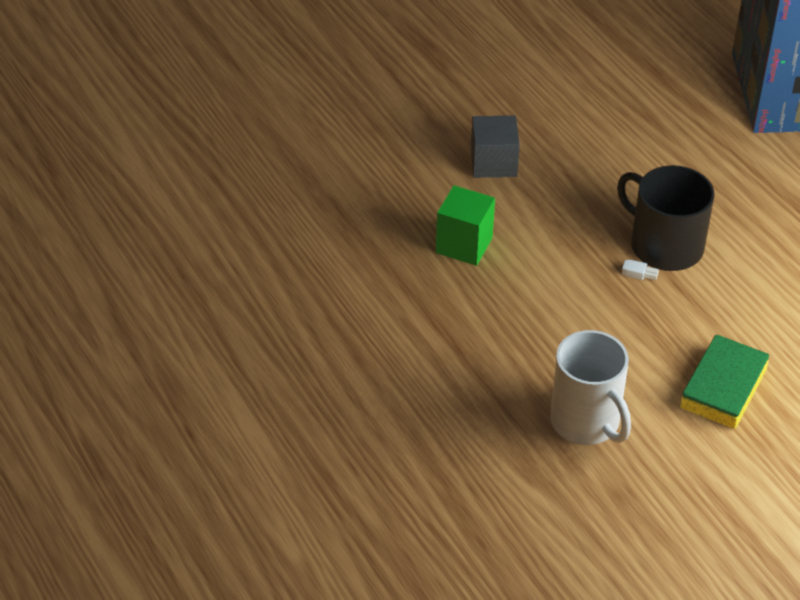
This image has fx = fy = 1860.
Depth comparison of the mug at pixel (586,401) and the spot at (361,178): the farther is the spot at (361,178).
As far as I can tell, the spot at (202,374) is two hundred eight centimetres from the camera.
The distance between the lens and the plug at pixel (638,270) is two hundred seventeen centimetres.
The sponge at pixel (725,381) has a depth from the camera of two hundred four centimetres.
The spot at (244,85) appears at a camera distance of two hundred forty-one centimetres.
The distance from the camera to the spot at (579,418) is one hundred ninety-eight centimetres.
The spot at (765,11) sits two hundred twenty-seven centimetres from the camera.
